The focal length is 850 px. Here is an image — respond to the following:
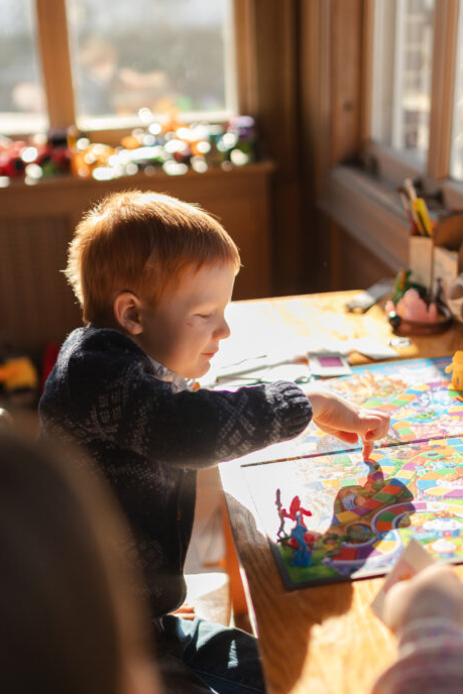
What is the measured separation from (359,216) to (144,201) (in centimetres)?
133

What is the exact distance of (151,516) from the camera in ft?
3.59

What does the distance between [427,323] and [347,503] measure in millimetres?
626

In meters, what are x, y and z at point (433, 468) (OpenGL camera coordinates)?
(0.25, -0.15, -1.05)

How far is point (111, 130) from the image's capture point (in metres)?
2.97

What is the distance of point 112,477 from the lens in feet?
3.50

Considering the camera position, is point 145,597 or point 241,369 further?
point 241,369

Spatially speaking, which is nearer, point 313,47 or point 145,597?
point 145,597

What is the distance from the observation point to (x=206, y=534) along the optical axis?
6.92 ft

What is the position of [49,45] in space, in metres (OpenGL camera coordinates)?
(-0.60, 0.99, -2.86)

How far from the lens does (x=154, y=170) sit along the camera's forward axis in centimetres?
280

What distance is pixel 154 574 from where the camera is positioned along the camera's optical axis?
1077 millimetres

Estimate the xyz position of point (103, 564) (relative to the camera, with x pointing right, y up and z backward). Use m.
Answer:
(-0.06, -0.11, -0.41)

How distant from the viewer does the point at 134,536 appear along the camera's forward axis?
1.08 m

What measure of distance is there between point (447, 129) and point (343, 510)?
121cm

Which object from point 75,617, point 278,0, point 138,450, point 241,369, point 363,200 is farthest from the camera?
point 278,0

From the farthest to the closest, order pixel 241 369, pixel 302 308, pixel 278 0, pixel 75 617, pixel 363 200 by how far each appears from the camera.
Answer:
1. pixel 278 0
2. pixel 363 200
3. pixel 302 308
4. pixel 241 369
5. pixel 75 617

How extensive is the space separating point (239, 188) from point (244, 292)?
37 cm

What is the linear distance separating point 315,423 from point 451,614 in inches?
20.4

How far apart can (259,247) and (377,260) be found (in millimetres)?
734

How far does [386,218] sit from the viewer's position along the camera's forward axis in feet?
7.03

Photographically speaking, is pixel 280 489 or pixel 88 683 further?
pixel 280 489

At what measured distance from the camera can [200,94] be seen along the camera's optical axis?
10.0ft
